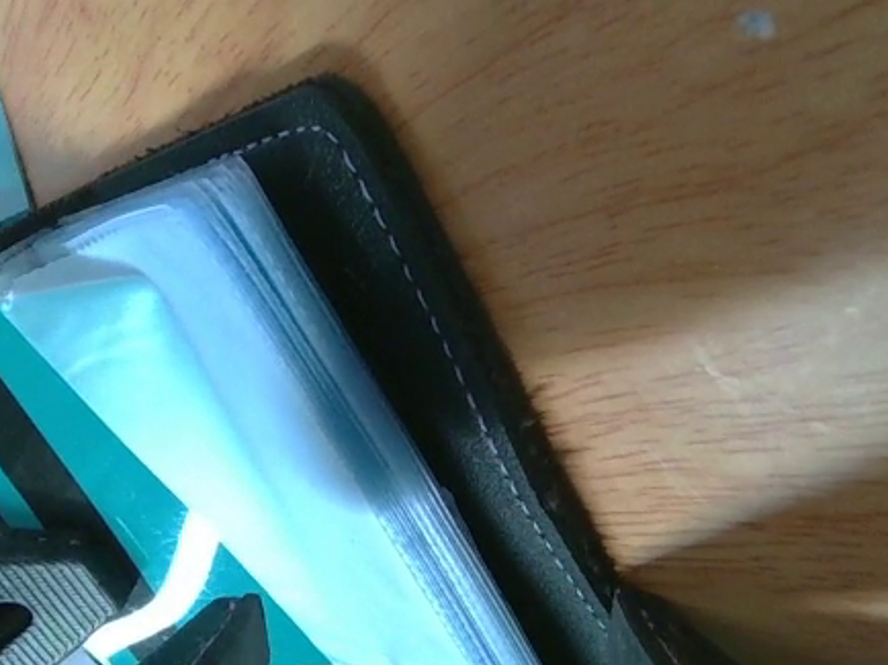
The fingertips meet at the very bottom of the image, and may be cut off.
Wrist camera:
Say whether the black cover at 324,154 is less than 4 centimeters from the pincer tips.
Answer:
No
